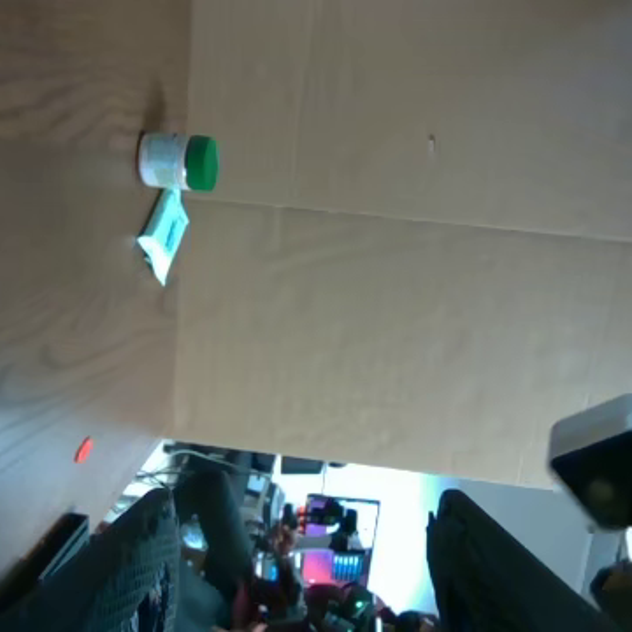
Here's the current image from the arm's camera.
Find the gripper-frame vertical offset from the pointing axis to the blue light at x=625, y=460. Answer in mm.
The TCP, moving up or down in the gripper frame to center on the blue light at x=625, y=460, needs to go 66 mm down.
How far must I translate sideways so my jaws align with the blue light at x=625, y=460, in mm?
The off-center distance of the blue light at x=625, y=460 from the gripper centerline is 118 mm right.
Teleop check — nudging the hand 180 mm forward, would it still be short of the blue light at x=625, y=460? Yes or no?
no
